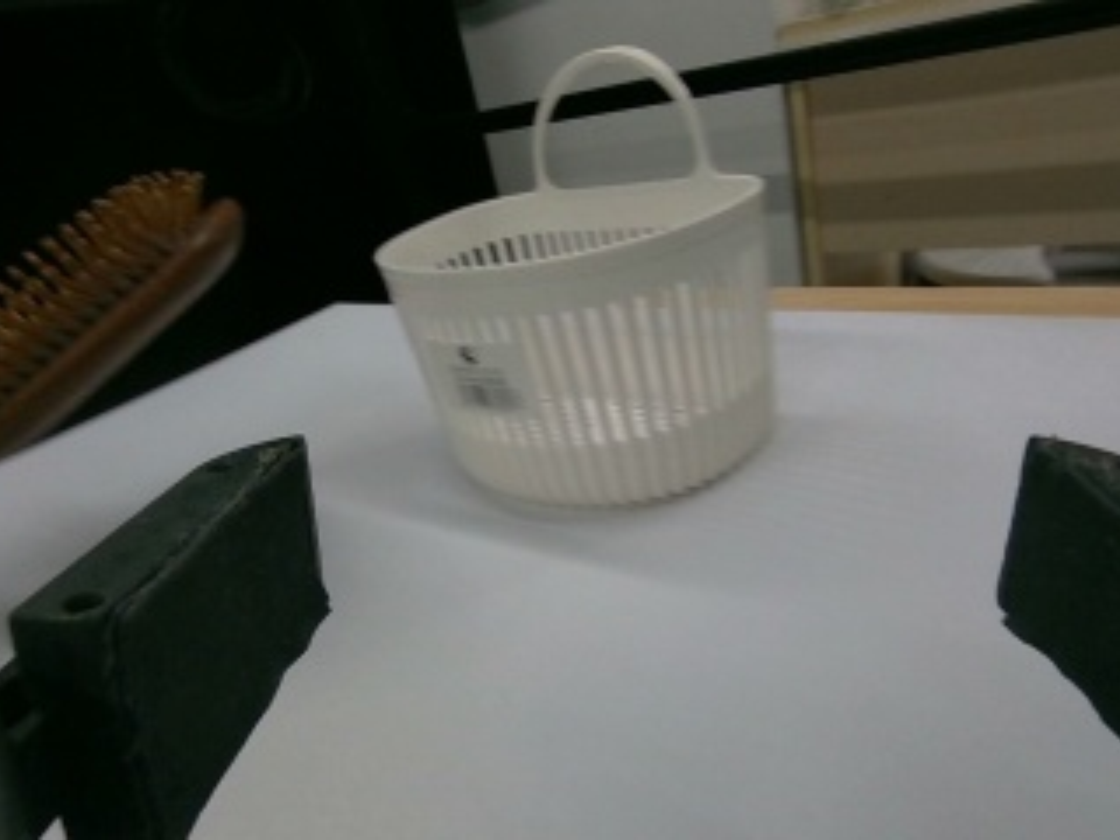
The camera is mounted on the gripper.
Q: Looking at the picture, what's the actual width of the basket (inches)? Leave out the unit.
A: 5.4
